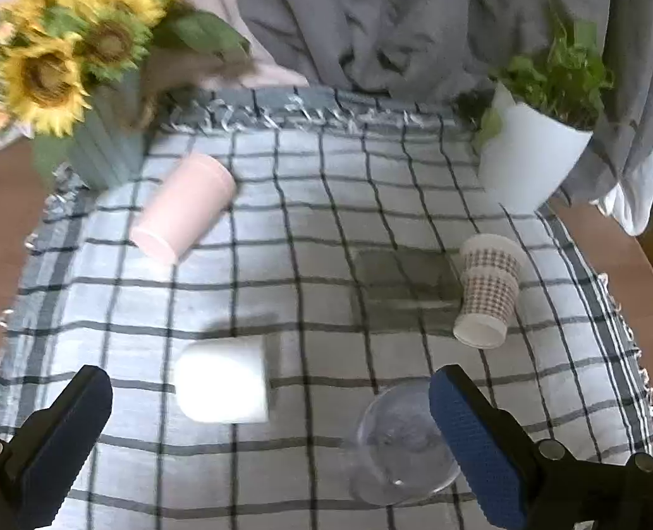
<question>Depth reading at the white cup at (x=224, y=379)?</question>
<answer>25.2 centimetres.</answer>
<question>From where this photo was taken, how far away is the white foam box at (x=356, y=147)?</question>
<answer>Not in the image.</answer>
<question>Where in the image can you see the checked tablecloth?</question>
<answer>(x=338, y=234)</answer>
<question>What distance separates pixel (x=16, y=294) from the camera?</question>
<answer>32.8 centimetres.</answer>
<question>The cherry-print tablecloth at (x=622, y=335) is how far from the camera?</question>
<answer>No cherry-print tablecloth visible.</answer>
